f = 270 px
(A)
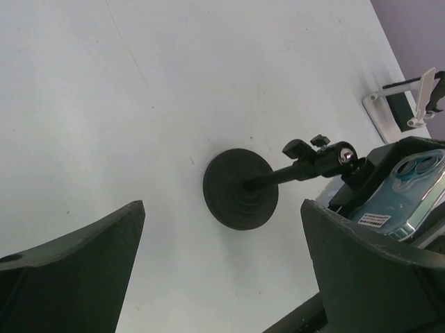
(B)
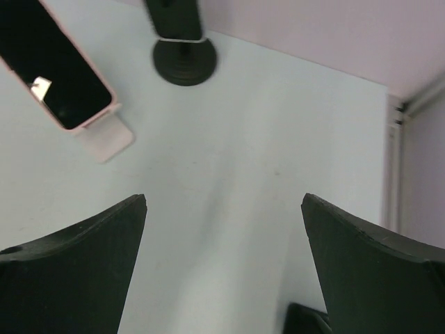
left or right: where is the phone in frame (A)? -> right
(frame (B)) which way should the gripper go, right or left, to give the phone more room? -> right
